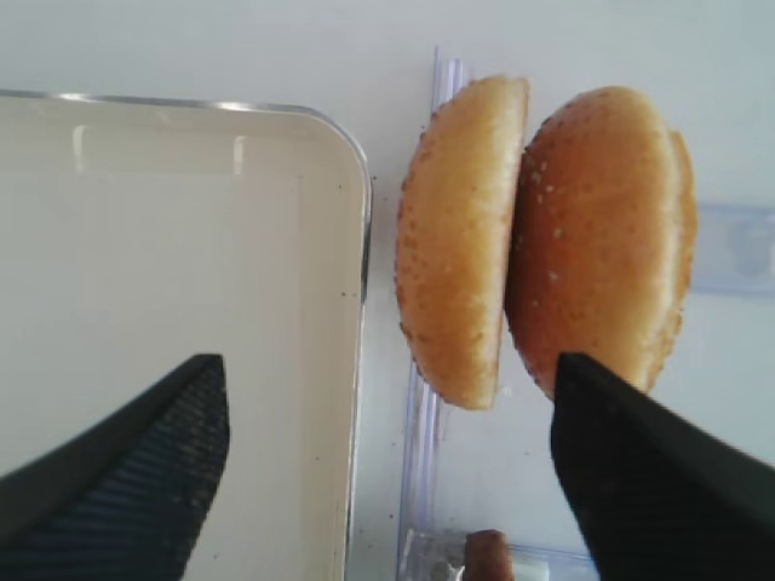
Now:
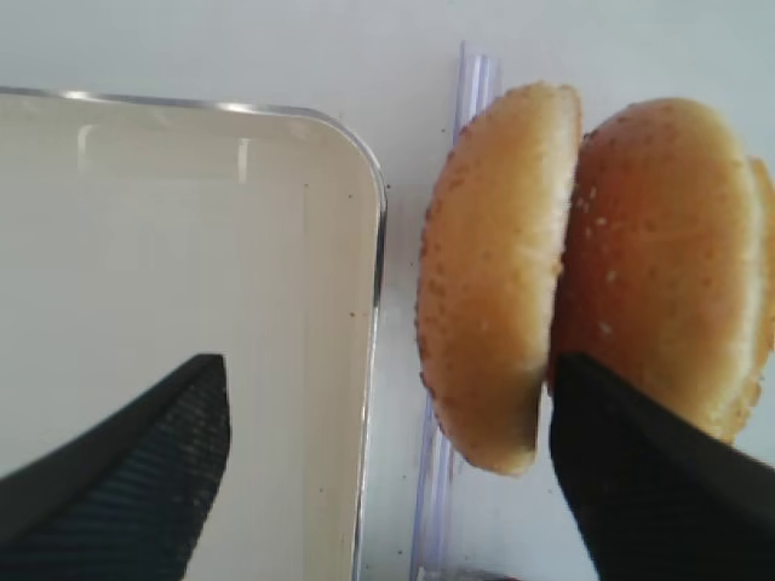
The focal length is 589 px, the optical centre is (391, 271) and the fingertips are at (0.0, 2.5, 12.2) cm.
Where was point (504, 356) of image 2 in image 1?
[464, 292]
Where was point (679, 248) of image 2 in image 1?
[610, 204]
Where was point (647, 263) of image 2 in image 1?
[585, 218]
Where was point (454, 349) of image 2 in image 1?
[425, 290]
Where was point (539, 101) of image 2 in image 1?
[494, 87]
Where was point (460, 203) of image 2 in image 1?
[428, 171]
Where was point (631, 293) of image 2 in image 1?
[572, 244]
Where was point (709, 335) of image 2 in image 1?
[635, 273]
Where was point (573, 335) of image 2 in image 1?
[530, 286]
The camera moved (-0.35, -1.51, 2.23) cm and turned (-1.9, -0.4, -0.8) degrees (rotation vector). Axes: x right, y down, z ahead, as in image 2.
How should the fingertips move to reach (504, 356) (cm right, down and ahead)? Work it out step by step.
Same point in image 1: (464, 292)
Lens distortion: small
Corrected for the turn = (464, 292) rotated by (1.9, 0.4, 0.8) degrees = (468, 274)
Shift in y = 274 - 356 = -82 px
Pixels from centre = 274 - 271 = 3 px
Depth = (focal length * move down - pixels from centre * move ahead) / shift = (589 * (-1.51) - 3 * 2.23) / (-82) = (-889.39 - 6.69) / (-82) = -896.08 / (-82) = 10.9 cm
Right of the camera = (x - centre x) * depth / focal length = (504 - 391) * 10.9 / 589 = 2.1 cm
Down from the camera = (y - centre y) * depth / focal length = (356 - 271) * 10.9 / 589 = 1.6 cm
Offset = (right, down, depth) - fingertips = (2.1, 1.6, 10.9) - (0.0, 2.5, 12.2) = (2.1, -0.9, -1.3) cm
Would closing now pinch that exact spot? maybe
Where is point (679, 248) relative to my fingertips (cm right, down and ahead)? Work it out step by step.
Same point in image 1: (610, 204)
Lens distortion: small
Corrected for the turn = (610, 204) rotated by (1.9, 0.4, 0.8) degrees = (617, 187)
Shift in x = 617 - 679 = -62 px
Pixels from centre = 617 - 391 = 226 px
Depth = (focal length * move right - pixels from centre * move ahead) / shift = (589 * (-0.35) - 226 * 2.23) / (-62) = (-206.15 - 503.98) / (-62) = -710.13 / (-62) = 11.5 cm
Right of the camera = (x - centre x) * depth / focal length = (679 - 391) * 11.5 / 589 = 5.6 cm
Down from the camera = (y - centre y) * depth / focal length = (248 - 271) * 11.5 / 589 = -0.4 cm
Offset = (right, down, depth) - fingertips = (5.6, -0.4, 11.5) - (0.0, 2.5, 12.2) = (5.6, -2.9, -0.7) cm
Would closing now pinch that exact spot? no
